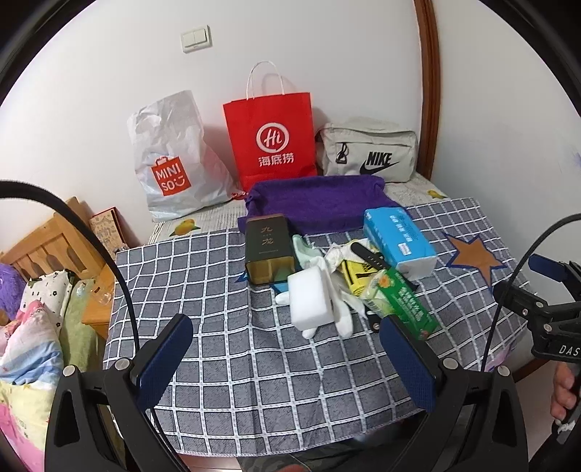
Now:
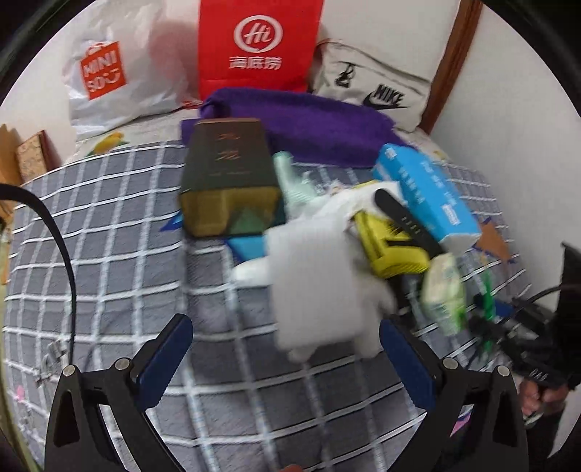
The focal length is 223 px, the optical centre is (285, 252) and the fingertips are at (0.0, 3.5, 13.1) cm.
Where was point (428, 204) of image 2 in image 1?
[388, 246]
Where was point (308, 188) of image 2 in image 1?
[315, 251]
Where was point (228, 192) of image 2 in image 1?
[269, 261]
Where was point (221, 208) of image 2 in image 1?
[268, 269]
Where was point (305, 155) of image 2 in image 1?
[315, 229]
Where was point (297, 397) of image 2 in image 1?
[306, 357]
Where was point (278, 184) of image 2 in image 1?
[295, 254]
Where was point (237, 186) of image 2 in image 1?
[273, 257]
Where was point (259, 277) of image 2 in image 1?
[286, 300]
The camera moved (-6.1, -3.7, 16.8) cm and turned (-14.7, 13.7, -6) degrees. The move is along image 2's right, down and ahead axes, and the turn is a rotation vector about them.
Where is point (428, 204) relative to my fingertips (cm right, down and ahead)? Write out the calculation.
Match in image 1: (388, 246)
Lens distortion: too large to triangulate
Depth by eye ≈ 19.8 cm
Right of the camera ≈ 15.2 cm
Down from the camera ≈ -5.2 cm
Offset = (right, down, depth) − fingertips = (15.2, -5.2, 19.8) − (0.0, 3.5, 13.1) = (15.2, -8.7, 6.7) cm
If I closed now, would that point be between the fingertips? no
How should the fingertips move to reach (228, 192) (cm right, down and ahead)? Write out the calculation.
Match in image 1: (269, 261)
Lens distortion: too large to triangulate
Depth by eye ≈ 15.2 cm
Right of the camera ≈ -4.1 cm
Down from the camera ≈ -4.3 cm
Offset = (right, down, depth) − fingertips = (-4.1, -4.3, 15.2) − (0.0, 3.5, 13.1) = (-4.1, -7.8, 2.1) cm
If I closed now, would that point be between the fingertips? no
